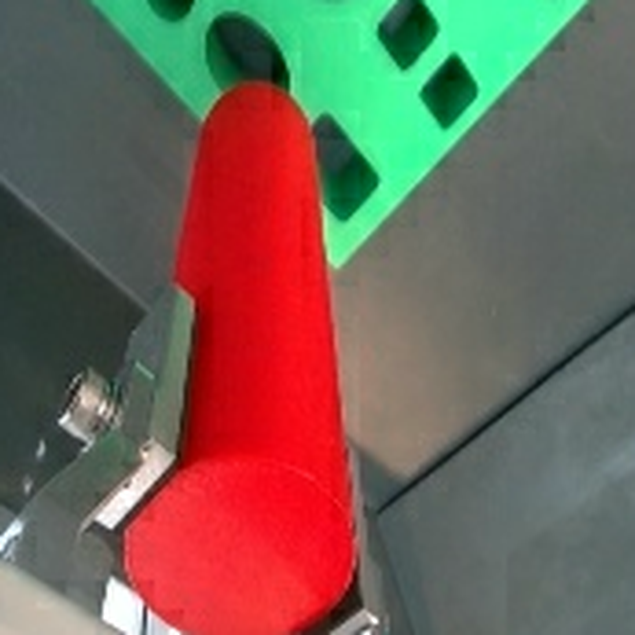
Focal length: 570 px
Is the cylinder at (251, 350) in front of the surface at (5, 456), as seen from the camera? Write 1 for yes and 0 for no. 1
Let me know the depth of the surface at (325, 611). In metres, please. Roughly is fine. Approximately 0.13m.
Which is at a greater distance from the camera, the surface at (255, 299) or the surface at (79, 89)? The surface at (79, 89).
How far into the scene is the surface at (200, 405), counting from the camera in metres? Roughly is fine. Approximately 0.12m.
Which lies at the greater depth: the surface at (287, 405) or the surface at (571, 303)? The surface at (571, 303).
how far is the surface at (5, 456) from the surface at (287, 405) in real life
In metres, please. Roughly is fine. Approximately 0.27m.
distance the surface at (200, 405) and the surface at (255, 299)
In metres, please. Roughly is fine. Approximately 0.03m.
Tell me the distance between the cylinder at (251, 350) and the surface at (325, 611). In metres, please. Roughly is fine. Approximately 0.05m.
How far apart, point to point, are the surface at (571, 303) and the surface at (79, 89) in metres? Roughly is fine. Approximately 0.40m.
